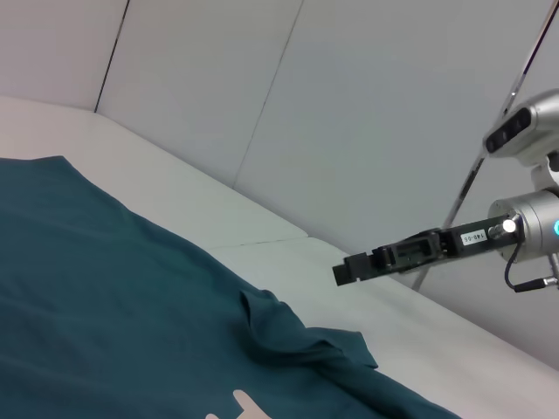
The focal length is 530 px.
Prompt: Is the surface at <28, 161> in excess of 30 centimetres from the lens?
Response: Yes.

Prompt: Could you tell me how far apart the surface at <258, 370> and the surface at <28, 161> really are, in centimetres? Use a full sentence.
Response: As the crow flies, the surface at <258, 370> to the surface at <28, 161> is 42.8 centimetres.

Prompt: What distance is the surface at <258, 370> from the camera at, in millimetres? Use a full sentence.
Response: The estimated depth of the surface at <258, 370> from the camera is 429 millimetres.

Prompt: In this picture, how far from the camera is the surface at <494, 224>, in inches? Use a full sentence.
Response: The surface at <494, 224> sits 18.2 inches from the camera.

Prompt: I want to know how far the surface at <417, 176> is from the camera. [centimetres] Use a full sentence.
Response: The surface at <417, 176> lies at roughly 83.7 centimetres from the camera.

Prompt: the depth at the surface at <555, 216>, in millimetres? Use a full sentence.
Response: The camera is separated from the surface at <555, 216> by 463 millimetres.

